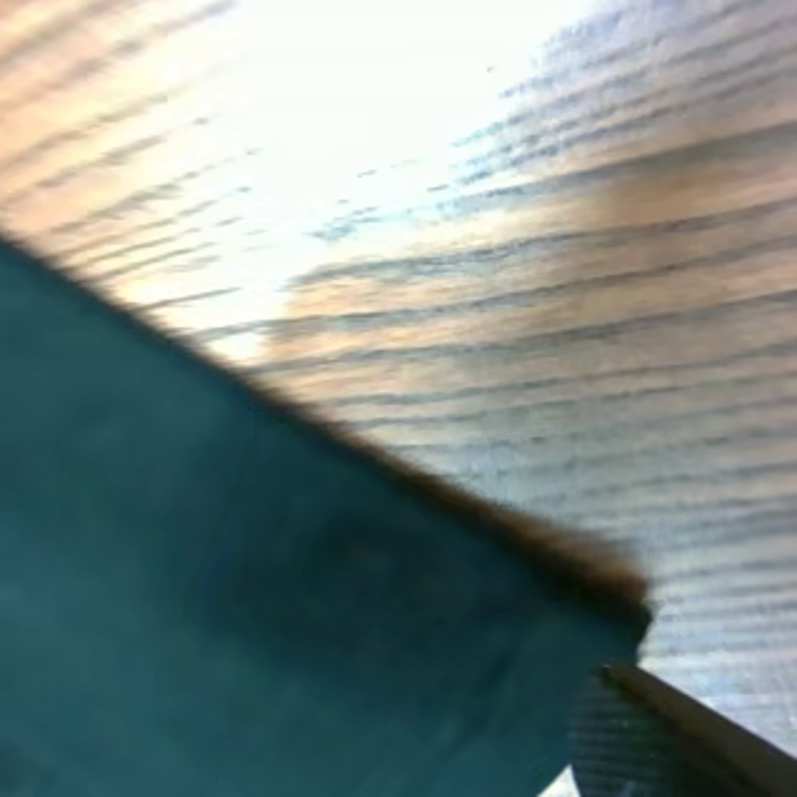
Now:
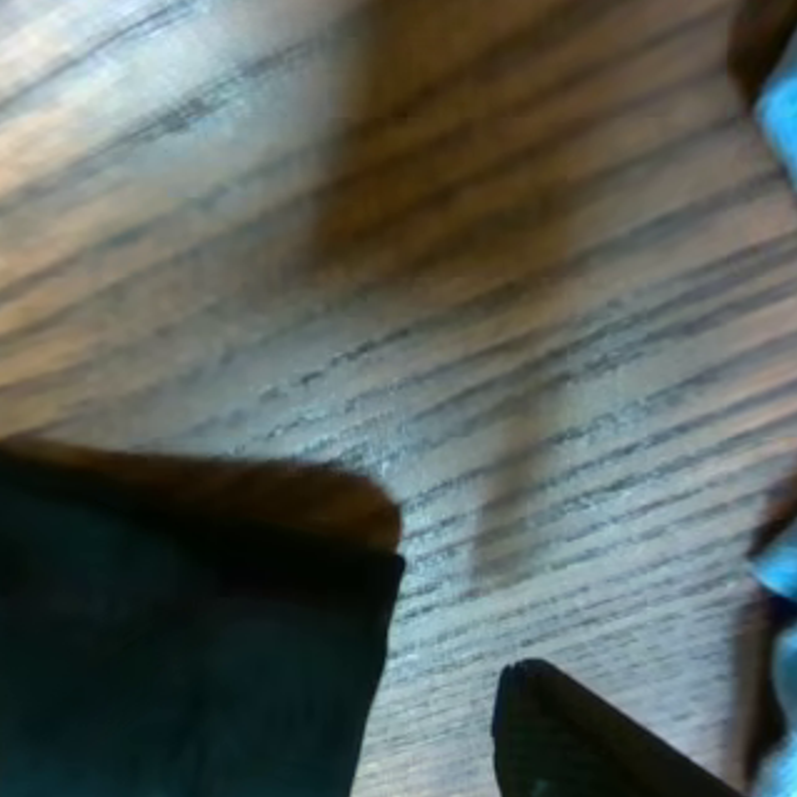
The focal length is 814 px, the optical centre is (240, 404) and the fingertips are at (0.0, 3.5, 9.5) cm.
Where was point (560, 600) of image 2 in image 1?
[731, 671]
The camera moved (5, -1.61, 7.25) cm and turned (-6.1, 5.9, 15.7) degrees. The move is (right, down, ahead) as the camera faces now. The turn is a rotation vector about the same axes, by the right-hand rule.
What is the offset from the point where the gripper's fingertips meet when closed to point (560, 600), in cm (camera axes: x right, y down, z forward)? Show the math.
Same point in image 1: (731, 671)
Lens distortion: small
With the camera's turn undone = (731, 671) rotated by (6.1, -5.9, -15.7) degrees = (653, 447)
Parallax in y = 447 - 600 = -153 px
Pixels from centre = 447 - 404 = 43 px
Depth = (focal length * move down - pixels from centre * move ahead) / parallax = (814 * (-1.61) - 43 * 7.25) / (-153) = (-1310.54 - 311.75) / (-153) = -1622.29 / (-153) = 10.6 cm
Right of the camera = (x - centre x) * depth / focal length = (560 - 240) * 10.6 / 814 = 4.2 cm
Down from the camera = (y - centre y) * depth / focal length = (600 - 404) * 10.6 / 814 = 2.6 cm
From the fingertips = (right, down, depth) - fingertips = (4.2, 2.6, 10.6) - (0.0, 3.5, 9.5) = (4.2, -0.9, 1.1) cm
Between the fingers? maybe
